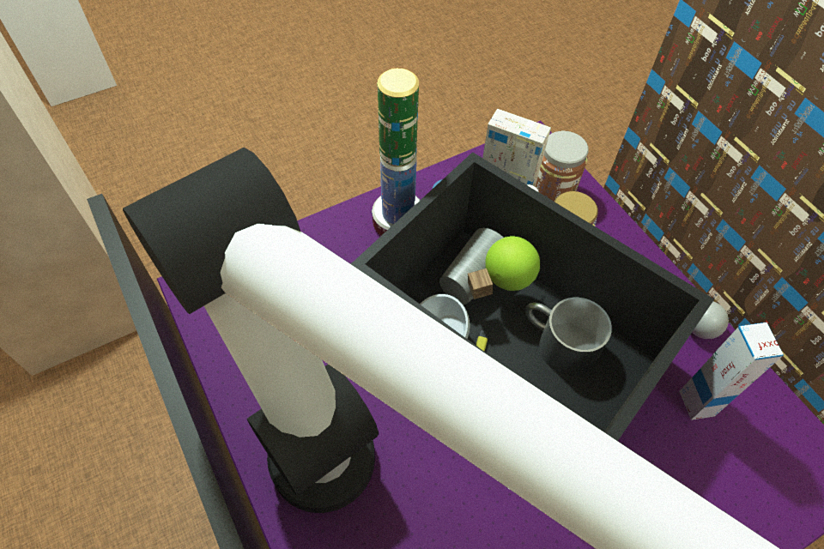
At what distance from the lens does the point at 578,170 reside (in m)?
1.035

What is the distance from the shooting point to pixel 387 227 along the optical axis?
40.92 inches

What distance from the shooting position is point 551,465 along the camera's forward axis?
0.495m

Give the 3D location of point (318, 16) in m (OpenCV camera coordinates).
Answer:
(-0.403, -1.116, 2.833)

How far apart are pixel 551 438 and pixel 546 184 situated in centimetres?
64.0

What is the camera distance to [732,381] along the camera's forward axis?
0.799 metres

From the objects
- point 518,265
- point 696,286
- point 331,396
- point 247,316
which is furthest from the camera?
point 696,286

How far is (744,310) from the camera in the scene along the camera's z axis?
1354 mm

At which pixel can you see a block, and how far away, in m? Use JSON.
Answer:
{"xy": [480, 283], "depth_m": 0.913}

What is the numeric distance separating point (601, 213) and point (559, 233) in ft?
0.749

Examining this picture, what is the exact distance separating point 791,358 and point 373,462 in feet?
3.012

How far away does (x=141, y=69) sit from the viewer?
262.4 cm

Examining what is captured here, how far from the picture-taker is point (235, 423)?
35.20 inches

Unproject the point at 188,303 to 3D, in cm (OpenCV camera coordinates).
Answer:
(-18.3, 2.4, 53.6)

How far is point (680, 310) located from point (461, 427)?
1.543 feet

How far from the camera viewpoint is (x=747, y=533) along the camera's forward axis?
500 mm

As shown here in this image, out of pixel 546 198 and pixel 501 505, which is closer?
pixel 501 505

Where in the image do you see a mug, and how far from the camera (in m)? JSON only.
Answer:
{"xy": [573, 330], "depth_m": 0.975}

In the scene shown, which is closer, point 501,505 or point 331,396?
point 331,396
